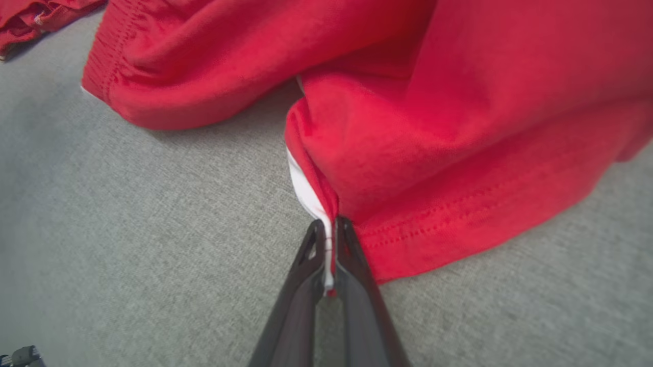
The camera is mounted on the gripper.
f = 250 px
[request] Which would the camera see as farther away: the spot at (194, 255) or the spot at (70, 196)?
[reply] The spot at (70, 196).
[request] How far is the spot at (70, 196) located from the spot at (420, 84)? Give it in centimeters.
[reply] 19.6 cm.
[request] Would you say the spot at (190, 208) is behind the spot at (363, 304), depth-wise, from the camera's view?
[reply] Yes.
[request] How far into the scene is the spot at (420, 84), counting from the camera? Give it in centimeters.
[reply] 8.6 cm.
[request] I need to know which is nearer the camera, the spot at (152, 70) or the spot at (535, 216).
[reply] The spot at (535, 216).
